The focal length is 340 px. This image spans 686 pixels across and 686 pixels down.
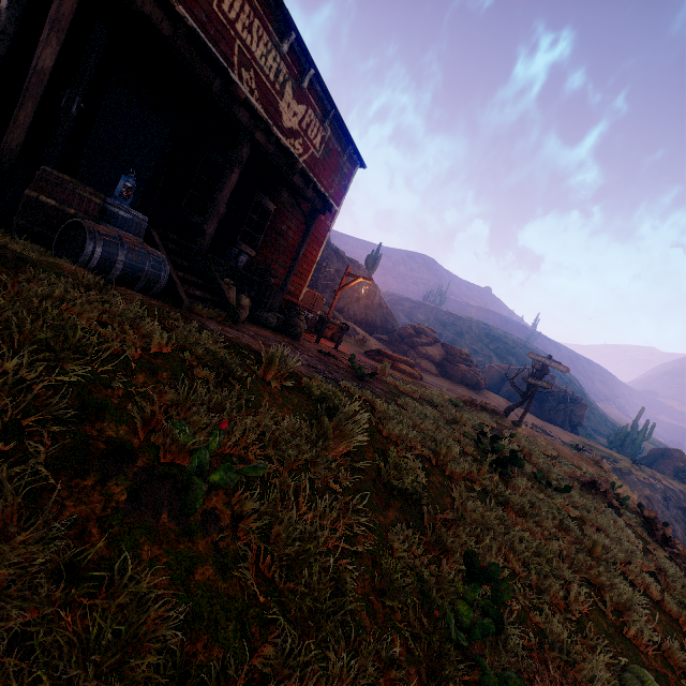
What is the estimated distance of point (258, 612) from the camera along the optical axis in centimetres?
144

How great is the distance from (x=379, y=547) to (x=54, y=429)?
1.99m

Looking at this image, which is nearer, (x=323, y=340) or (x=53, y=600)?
(x=53, y=600)

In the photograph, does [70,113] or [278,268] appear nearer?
[70,113]

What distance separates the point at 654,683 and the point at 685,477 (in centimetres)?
4575

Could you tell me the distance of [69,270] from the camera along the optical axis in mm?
2996

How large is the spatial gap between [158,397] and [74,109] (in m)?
5.23

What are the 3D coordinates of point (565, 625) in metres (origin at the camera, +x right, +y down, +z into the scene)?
(1.83, 2.33, 2.83)

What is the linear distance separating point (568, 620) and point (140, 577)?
3445mm

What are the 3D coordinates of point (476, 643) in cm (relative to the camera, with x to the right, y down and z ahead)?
(83, 187, 213)

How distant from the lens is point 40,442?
135 cm

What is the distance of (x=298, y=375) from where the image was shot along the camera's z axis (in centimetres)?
419

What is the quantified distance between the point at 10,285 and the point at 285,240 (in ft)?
34.2

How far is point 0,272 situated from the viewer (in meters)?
2.18

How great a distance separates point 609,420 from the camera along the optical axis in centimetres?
6166

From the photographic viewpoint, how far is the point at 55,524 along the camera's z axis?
1145mm

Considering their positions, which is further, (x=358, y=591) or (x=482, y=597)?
(x=482, y=597)

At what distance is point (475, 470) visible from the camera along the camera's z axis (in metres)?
4.54

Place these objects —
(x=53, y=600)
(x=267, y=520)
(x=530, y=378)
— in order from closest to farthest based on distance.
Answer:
(x=53, y=600), (x=267, y=520), (x=530, y=378)

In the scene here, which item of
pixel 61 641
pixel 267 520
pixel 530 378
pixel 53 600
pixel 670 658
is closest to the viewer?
pixel 61 641

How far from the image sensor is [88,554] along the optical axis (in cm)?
121

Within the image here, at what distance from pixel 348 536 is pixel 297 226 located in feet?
37.3

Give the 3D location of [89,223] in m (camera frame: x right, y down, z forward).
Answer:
(-2.77, -1.30, 3.74)
